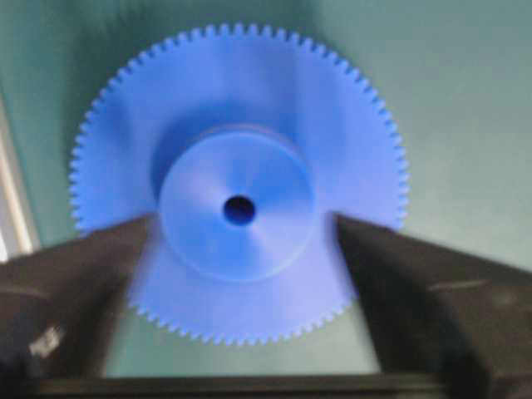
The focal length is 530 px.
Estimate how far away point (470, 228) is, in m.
0.217
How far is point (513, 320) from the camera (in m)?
0.088
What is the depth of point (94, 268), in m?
0.126
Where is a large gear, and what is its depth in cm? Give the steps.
Pixel: (274, 108)
Endpoints: (148, 48), (335, 314)
Apparent size = √((335 − 148)² + (314 − 48)²) = 325 px
Real size ≈ 12.6 cm
Depth = focal length × real size ÷ apparent size = 530 × 12.6 ÷ 325 = 20.5 cm
